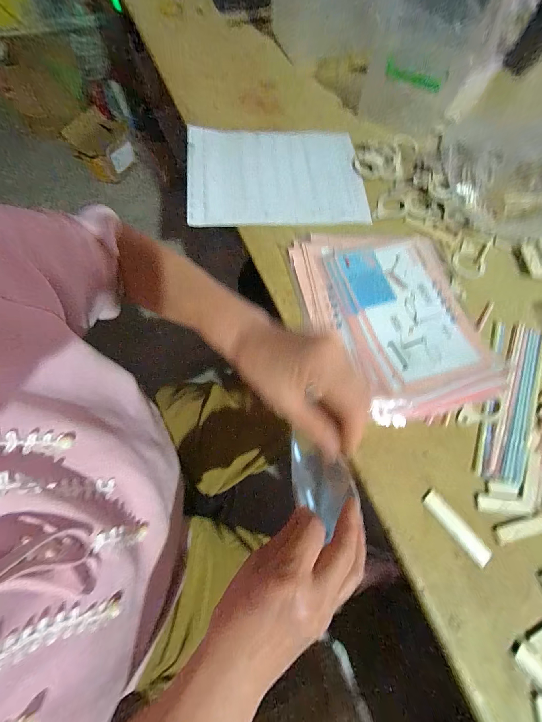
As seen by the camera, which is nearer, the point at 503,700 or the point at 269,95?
the point at 503,700

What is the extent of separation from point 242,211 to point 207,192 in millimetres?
65

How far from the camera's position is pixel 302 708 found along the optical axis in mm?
446

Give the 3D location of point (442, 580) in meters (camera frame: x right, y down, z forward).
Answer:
(0.173, 0.221, 0.275)

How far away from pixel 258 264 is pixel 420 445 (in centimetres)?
31.5

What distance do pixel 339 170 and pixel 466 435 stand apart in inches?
17.38

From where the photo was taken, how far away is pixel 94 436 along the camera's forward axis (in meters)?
0.25

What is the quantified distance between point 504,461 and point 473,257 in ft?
0.95

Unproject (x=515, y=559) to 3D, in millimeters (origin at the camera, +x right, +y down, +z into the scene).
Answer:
(253, 206, 282)

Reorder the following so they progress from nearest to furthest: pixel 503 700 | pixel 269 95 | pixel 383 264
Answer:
pixel 503 700, pixel 383 264, pixel 269 95

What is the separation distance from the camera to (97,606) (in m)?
0.21

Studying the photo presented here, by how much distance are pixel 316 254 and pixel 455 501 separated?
34.9 centimetres

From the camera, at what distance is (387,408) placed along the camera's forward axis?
0.31 metres

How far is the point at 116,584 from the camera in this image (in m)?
0.23

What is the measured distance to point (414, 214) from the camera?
16.89 inches

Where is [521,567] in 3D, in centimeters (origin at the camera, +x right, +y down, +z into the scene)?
(25.6, 21.1, 27.9)

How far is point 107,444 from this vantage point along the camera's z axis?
25.8 centimetres

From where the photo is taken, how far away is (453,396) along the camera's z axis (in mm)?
315

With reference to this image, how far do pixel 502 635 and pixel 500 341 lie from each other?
12.32 inches

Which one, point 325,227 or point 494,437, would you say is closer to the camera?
point 494,437

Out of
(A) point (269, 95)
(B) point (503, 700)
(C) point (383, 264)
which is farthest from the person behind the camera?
(A) point (269, 95)

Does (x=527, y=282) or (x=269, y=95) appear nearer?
(x=527, y=282)

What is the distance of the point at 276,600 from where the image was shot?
18.3 centimetres
